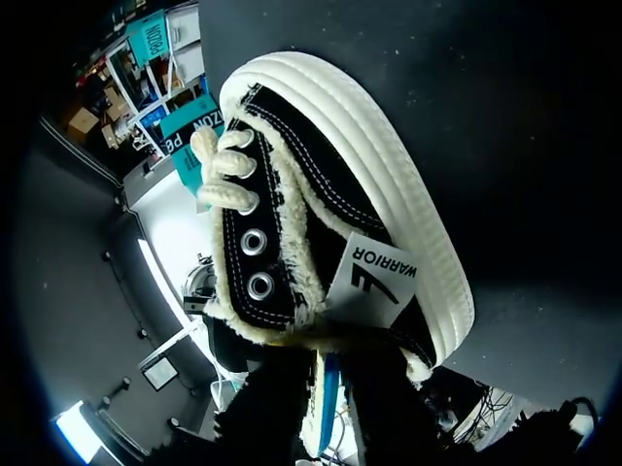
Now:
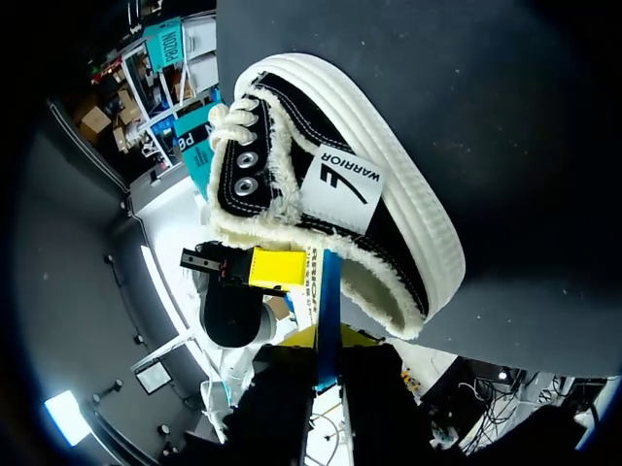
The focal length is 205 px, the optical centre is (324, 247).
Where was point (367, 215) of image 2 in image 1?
[397, 312]
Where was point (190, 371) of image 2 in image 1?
[194, 360]
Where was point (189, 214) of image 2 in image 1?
[183, 206]
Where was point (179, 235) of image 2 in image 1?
[175, 227]
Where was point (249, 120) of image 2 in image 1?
[244, 168]
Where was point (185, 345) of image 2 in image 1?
[189, 335]
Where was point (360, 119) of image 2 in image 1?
[393, 175]
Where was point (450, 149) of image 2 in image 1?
[495, 230]
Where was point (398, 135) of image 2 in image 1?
[436, 193]
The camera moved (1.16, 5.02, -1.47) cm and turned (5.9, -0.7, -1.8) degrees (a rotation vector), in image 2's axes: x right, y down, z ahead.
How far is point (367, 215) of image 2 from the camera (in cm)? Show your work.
Match in image 1: (397, 312)
Lens distortion: too large to triangulate
Depth by eye ~ 9.2 cm
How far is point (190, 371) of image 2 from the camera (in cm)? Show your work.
Match in image 1: (194, 360)
Lens distortion: too large to triangulate
Depth by eye ~ 237.2 cm
